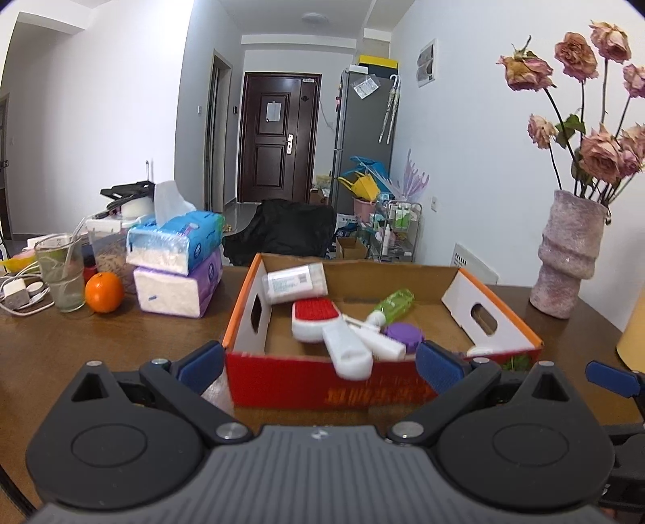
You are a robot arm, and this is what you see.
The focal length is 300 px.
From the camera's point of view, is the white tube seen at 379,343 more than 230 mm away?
Yes
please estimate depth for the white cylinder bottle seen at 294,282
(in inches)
Roughly 15.2 in from the viewpoint.
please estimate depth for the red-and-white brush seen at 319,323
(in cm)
About 29.4 cm.
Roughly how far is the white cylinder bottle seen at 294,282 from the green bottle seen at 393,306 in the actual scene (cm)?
13.9 cm or so.
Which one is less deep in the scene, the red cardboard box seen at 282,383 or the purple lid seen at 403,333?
The red cardboard box is nearer.
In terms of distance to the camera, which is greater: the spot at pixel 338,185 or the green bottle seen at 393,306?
The spot at pixel 338,185 is further.
